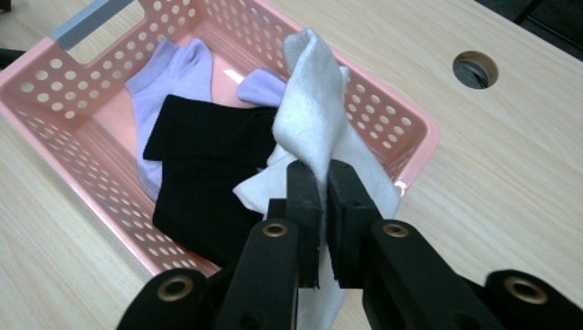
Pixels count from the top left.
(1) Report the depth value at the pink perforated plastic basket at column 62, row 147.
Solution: around 243 mm
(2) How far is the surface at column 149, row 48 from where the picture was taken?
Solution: around 312 mm
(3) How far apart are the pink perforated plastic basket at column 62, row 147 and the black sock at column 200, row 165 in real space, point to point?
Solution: around 110 mm
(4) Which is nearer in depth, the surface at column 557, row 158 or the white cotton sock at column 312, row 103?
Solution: the white cotton sock at column 312, row 103
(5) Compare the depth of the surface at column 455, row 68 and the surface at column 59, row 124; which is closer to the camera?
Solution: the surface at column 59, row 124
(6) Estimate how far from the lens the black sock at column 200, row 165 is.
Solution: around 267 mm
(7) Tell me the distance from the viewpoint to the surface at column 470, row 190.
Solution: around 288 mm
